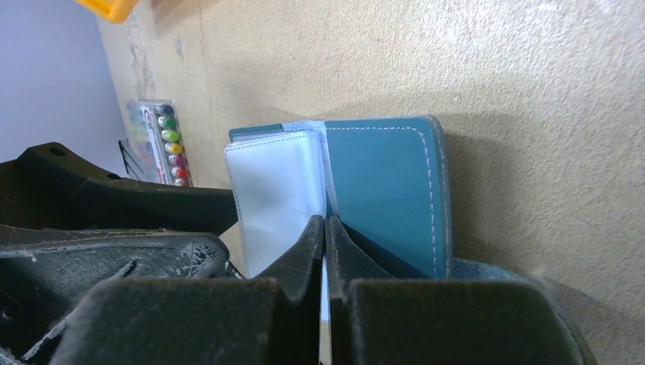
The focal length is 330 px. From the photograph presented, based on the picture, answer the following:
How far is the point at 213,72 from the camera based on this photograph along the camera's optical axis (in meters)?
0.214

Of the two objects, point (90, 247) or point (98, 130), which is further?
point (98, 130)

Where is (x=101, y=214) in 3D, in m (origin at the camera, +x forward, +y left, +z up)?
(0.181, 0.126, -0.014)

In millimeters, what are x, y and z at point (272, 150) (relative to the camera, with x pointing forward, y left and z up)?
(145, 25, 17)

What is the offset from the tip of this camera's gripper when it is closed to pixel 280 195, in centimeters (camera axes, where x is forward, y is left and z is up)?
(0.1, 2.0, 1.2)

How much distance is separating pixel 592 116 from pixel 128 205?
0.658 feet

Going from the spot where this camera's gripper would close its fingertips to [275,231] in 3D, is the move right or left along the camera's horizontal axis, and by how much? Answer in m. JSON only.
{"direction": "left", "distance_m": 0.023}

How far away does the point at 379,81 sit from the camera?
0.113m

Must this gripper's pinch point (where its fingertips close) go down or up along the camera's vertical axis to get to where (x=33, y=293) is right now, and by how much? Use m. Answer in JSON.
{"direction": "down", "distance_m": 0.026}

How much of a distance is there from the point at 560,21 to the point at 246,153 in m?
0.120

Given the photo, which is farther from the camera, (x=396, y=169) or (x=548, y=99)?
(x=396, y=169)

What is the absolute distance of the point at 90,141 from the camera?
550mm

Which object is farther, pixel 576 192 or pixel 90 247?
pixel 90 247

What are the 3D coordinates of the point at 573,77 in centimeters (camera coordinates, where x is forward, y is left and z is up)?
(7.2, -5.4, 2.4)

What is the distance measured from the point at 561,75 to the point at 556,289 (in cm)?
5.5

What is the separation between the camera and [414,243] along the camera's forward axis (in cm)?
10.0

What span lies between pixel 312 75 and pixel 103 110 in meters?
0.553

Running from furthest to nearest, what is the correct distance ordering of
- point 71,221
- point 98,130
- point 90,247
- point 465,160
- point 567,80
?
point 98,130 → point 71,221 → point 90,247 → point 465,160 → point 567,80

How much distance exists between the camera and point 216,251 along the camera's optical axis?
5.14 inches

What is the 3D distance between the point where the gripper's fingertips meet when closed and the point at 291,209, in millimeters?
16

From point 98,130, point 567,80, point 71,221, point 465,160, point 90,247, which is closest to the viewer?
point 567,80

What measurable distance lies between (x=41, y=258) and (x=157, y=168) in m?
0.248

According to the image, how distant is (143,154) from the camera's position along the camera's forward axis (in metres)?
0.403

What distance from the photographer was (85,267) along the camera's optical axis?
12.6 centimetres

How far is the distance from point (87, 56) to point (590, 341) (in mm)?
656

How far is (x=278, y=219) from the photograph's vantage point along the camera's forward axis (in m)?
0.154

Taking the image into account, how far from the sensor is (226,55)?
194mm
